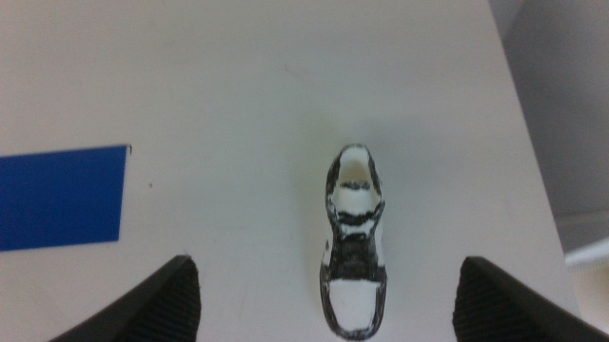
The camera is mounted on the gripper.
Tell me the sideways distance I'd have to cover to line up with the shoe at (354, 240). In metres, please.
Right by 0.032 metres.
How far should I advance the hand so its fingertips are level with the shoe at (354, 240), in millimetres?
184 millimetres.
